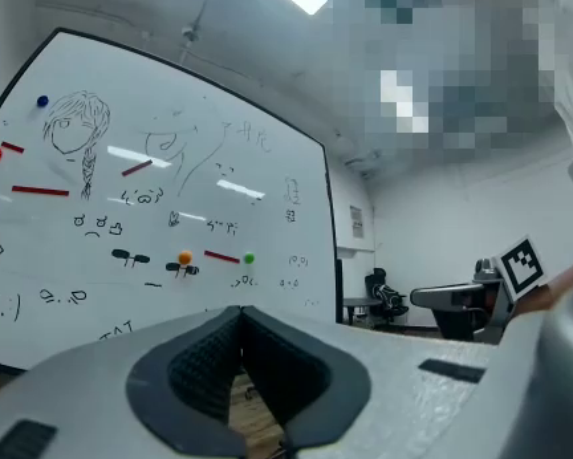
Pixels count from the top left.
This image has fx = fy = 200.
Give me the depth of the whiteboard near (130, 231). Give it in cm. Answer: Depth: 34 centimetres.
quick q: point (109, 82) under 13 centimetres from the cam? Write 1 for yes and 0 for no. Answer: 0
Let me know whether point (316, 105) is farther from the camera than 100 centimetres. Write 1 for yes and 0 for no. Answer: 1
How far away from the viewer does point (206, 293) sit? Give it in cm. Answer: It's 45 centimetres away.
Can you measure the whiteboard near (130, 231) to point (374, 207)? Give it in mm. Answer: Roughly 4163 millimetres.
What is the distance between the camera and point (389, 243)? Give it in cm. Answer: 364 centimetres.
